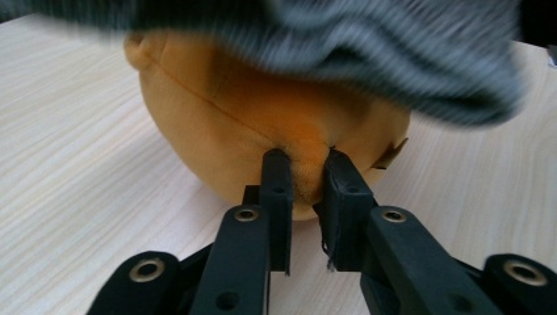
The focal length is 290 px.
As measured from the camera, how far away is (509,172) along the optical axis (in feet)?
0.65

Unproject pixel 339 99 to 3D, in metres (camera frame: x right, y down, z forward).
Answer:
(0.024, -0.023, 0.114)

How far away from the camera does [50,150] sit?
202 mm

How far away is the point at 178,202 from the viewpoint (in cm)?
17.7

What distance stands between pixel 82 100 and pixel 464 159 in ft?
1.01

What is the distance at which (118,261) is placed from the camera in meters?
0.15

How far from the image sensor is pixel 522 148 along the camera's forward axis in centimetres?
21.4

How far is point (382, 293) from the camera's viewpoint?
70mm

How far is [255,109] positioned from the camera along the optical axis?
0.11 metres

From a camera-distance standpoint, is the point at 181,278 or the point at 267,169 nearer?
the point at 181,278

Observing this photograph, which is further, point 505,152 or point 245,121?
point 505,152

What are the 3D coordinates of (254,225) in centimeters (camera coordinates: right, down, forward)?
(-0.6, 1.6, 6.8)

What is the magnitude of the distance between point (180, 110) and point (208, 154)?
0.073 feet

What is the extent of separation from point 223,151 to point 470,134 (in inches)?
8.19

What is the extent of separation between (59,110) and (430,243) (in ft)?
0.91

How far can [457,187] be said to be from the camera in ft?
0.62

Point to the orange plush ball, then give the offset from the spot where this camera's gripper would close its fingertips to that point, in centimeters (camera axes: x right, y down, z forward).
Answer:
(263, 124), offset (-1.5, -1.9, -1.3)

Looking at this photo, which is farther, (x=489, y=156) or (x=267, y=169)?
(x=489, y=156)
